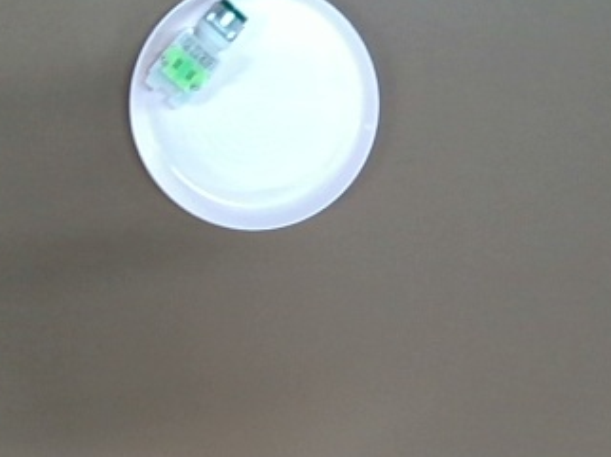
Input: Looking at this photo, what's the depth of point (386, 148) in cm?
Output: 59
Input: How much is the distance from point (488, 35) to point (543, 67) in cm?
Output: 5
Input: Depth of point (499, 440) from the viewer in cm?
Output: 67
Input: the camera and point (321, 395) less than 30 cm apart?
Output: No.
Input: Depth to point (475, 249), please. In cm, please.
Output: 62
Input: distance point (499, 440) and point (289, 444)
In cm, please.
Output: 20
Input: what is distance of point (543, 67) to the camera
In cm, please.
Output: 58
